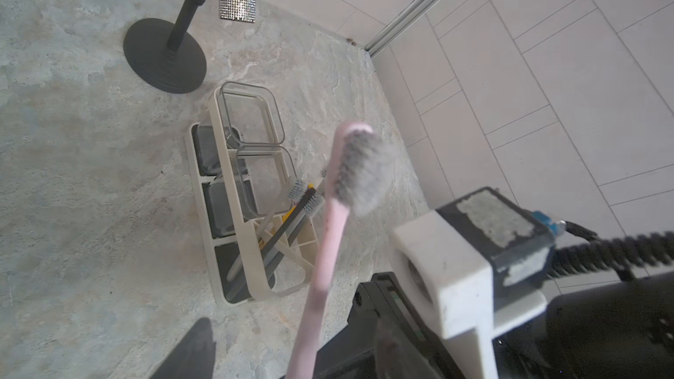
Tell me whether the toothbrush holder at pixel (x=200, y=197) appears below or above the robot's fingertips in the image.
above

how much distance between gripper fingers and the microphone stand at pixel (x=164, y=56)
40.6 cm

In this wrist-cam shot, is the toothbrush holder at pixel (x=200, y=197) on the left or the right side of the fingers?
left

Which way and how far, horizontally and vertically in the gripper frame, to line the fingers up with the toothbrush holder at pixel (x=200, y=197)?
11.8 cm to the left / 11.6 cm down

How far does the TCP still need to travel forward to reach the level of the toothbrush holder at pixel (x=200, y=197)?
24.4 cm

